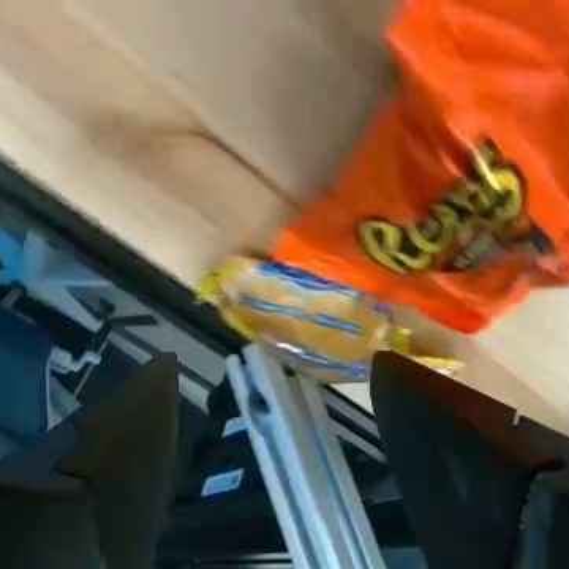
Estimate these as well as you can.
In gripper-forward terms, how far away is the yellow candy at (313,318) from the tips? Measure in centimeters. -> That'd be 2.8 centimeters.
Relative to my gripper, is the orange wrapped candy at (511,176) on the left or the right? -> Looks like right.
